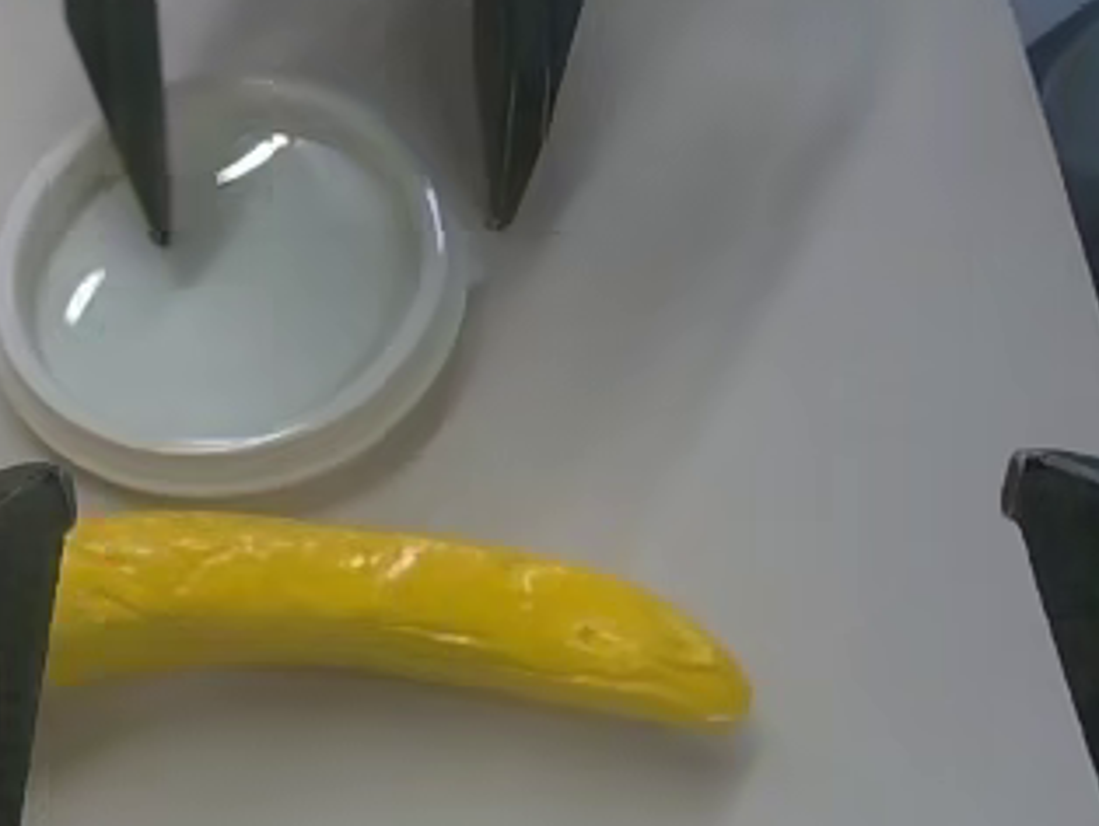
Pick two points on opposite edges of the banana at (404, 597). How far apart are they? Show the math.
Physical size ≈ 2.1 cm
Edge pixels: (399, 677), (409, 534)
Size in the image = √((409 - 399)² + (677 - 534)²) = 143 px
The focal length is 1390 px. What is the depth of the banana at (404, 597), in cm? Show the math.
Distance = focal length · physical size / size in the image = 1390 · 2.1 / 143 = 20.4 cm
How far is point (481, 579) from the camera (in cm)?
19.7
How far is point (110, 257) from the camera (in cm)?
25.9
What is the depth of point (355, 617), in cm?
19.6
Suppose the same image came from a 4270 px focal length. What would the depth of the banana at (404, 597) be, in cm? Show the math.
Distance = focal length · physical size / size in the image = 4270 · 2.1 / 143 = 62.7 cm
